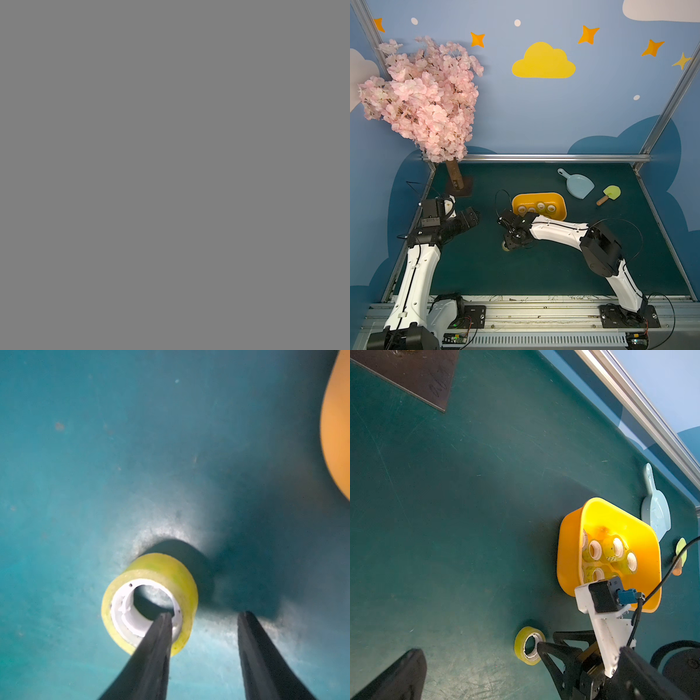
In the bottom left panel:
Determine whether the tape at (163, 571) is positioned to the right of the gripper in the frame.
No.

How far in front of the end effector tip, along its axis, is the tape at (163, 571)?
Approx. 0.008 m.

